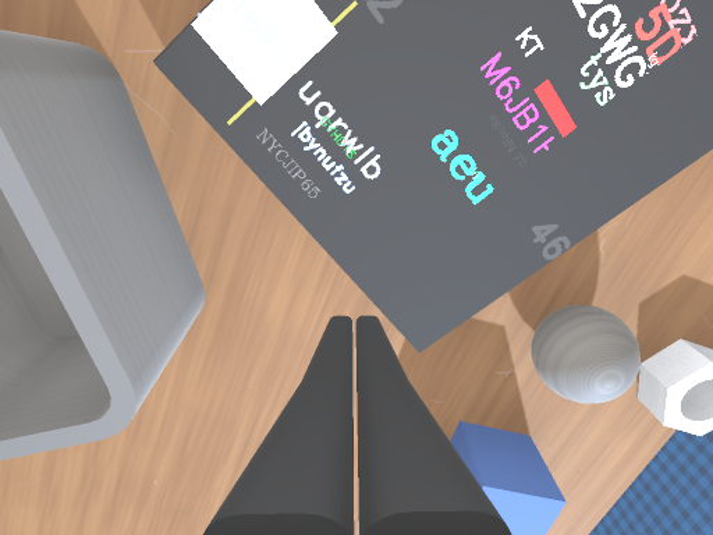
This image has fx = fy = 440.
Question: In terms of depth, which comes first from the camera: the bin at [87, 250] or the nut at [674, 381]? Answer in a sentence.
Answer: Looking at the bin at [87, 250] and the nut at [674, 381], what sits nearer the lens is the bin.

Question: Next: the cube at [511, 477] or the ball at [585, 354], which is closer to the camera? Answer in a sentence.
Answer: Between the cube at [511, 477] and the ball at [585, 354], the one more in the foreground is the ball.

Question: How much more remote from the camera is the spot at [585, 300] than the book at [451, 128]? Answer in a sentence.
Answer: From the camera, the spot at [585, 300] is more distant than the book at [451, 128] by 5.2 centimetres.

